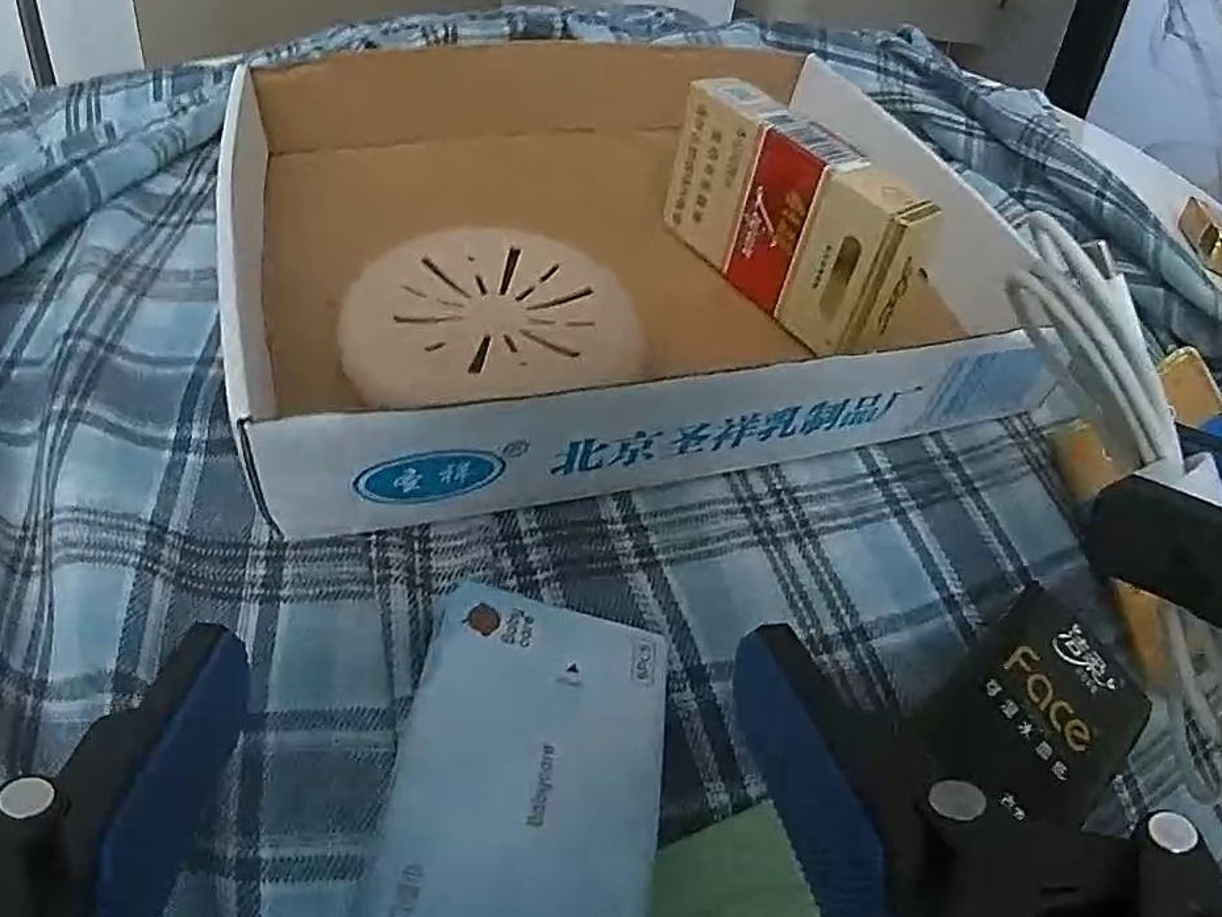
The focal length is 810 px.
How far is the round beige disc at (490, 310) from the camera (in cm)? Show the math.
Real size ≈ 7.9 cm
Edges: (335, 330), (630, 294)
Size in the image = sqrt((630 - 335)^2 + (330 - 294)^2) = 297 px
Distance = focal length * real size / size in the image = 810 * 7.9 / 297 = 21.5 cm
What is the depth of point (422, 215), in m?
0.27
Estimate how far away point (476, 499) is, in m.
0.18
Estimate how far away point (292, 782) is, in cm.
14.1
